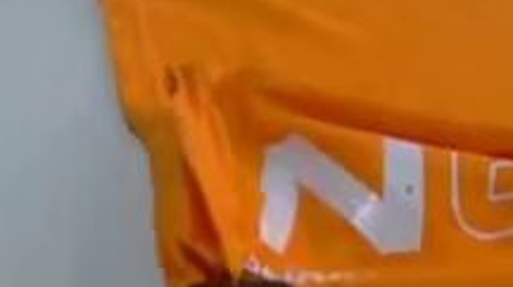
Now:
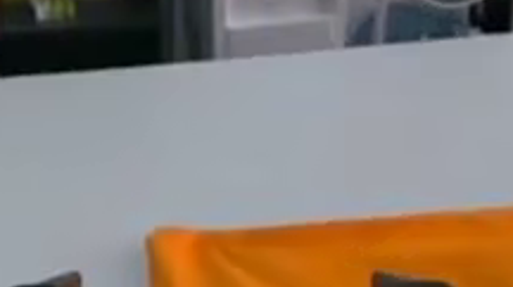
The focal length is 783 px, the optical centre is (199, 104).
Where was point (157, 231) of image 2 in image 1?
out of view
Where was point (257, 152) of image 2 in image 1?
out of view
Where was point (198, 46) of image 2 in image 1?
out of view
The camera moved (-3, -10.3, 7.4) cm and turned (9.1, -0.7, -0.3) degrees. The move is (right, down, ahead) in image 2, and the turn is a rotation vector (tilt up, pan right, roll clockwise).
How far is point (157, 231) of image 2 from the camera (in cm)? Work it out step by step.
Same point in image 1: out of view, so can't triangulate
Depth ≈ 40.9 cm
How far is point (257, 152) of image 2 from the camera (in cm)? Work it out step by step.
Same point in image 1: out of view, so can't triangulate
Depth ≈ 49.7 cm
